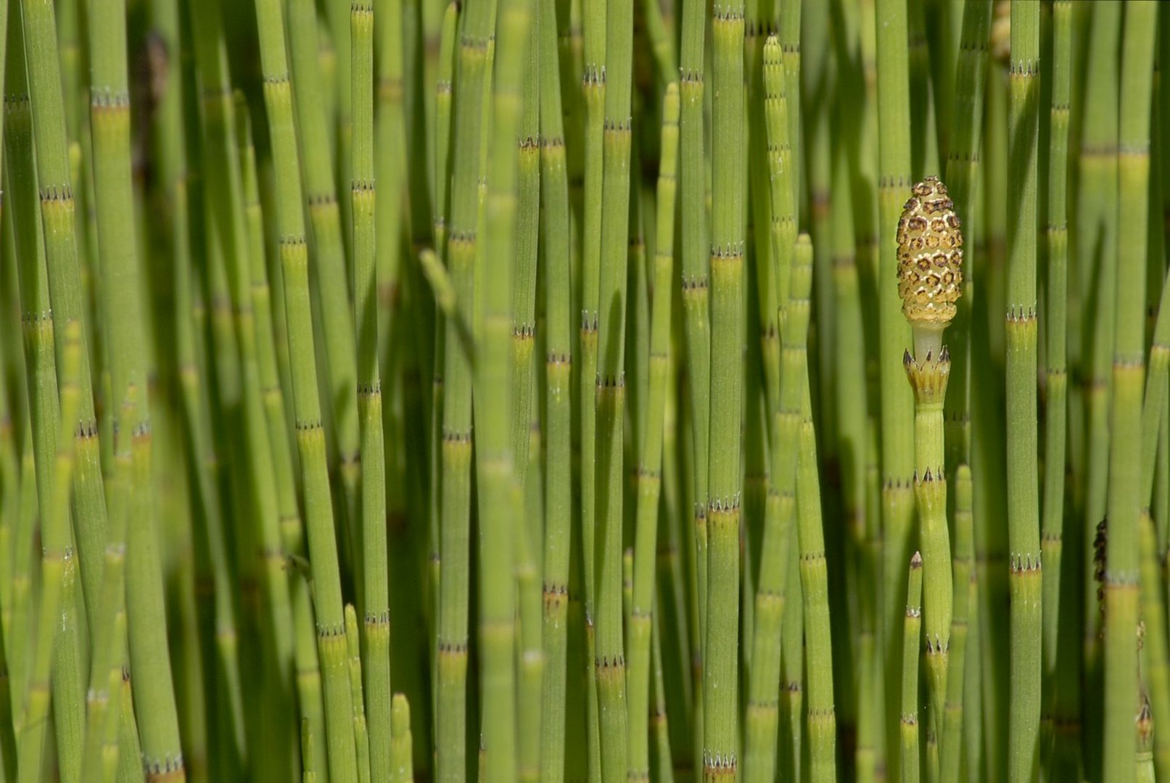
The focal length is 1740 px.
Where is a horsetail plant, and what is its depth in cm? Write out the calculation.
Location: (930, 391)
Endpoints: (930, 177), (940, 733)
Span in pixels = √((940 − 930)² + (733 − 177)²) = 556 px
Actual span ≈ 7.5 cm
Depth = focal length × actual span / span in pixels = 1740 × 7.5 / 556 = 23.5 cm
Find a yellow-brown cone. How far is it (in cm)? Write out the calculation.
Location: (929, 256)
Endpoints: (929, 177), (929, 326)
Span in pixels = 326 − 177 = 149 px
Actual span ≈ 2.0 cm
Depth = focal length × actual span / span in pixels = 1740 × 2.0 / 149 = 23.4 cm
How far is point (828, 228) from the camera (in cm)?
28.1
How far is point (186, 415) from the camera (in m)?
0.294
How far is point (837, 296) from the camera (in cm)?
28.0
